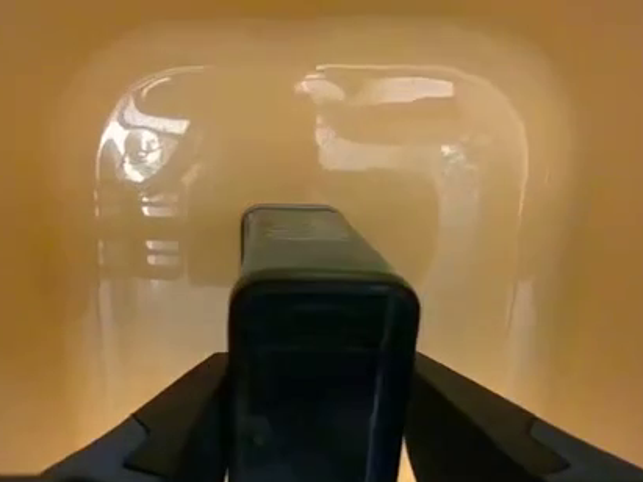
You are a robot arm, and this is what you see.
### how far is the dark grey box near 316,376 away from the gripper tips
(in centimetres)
About 2.6 cm

